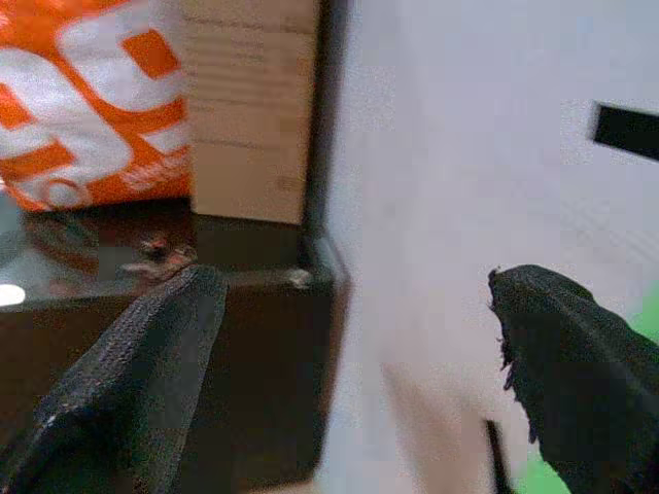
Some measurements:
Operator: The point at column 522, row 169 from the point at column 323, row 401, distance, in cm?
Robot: 55cm
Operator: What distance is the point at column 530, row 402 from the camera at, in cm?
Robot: 9cm
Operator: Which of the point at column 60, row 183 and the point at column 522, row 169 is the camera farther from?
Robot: the point at column 60, row 183
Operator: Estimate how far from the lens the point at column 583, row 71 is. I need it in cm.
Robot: 20cm
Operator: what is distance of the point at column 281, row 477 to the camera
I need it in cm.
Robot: 78cm
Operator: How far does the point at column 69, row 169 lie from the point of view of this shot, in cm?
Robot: 57cm
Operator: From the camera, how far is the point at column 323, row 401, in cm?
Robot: 69cm
